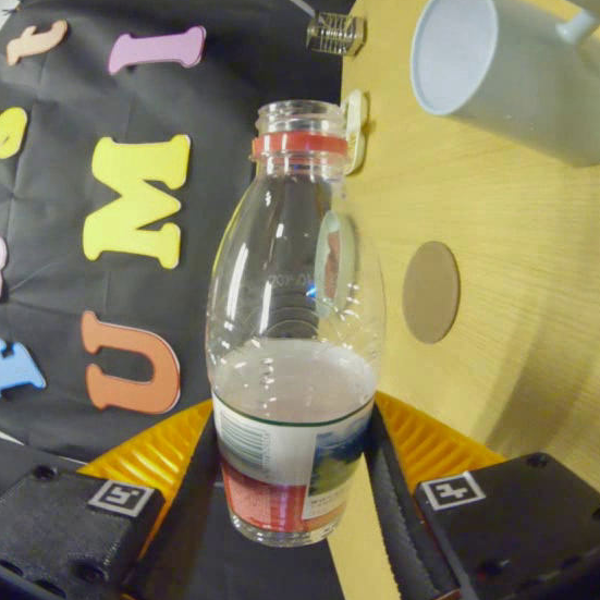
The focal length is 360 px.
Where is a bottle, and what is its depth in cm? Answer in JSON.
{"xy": [293, 335], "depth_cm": 9.9}
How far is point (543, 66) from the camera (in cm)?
9.2
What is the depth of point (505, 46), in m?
0.089
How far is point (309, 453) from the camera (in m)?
0.098
